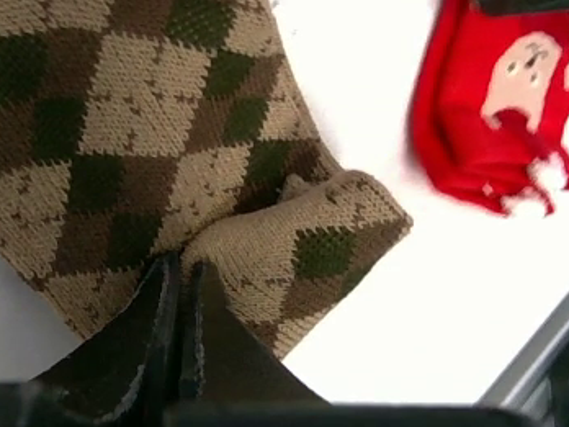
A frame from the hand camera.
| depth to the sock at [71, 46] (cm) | 11.3 |
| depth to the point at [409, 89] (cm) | 20.4 |
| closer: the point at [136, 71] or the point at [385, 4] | point at [136, 71] |
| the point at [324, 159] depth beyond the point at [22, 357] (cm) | 3.5 |
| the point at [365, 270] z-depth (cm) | 15.3 |
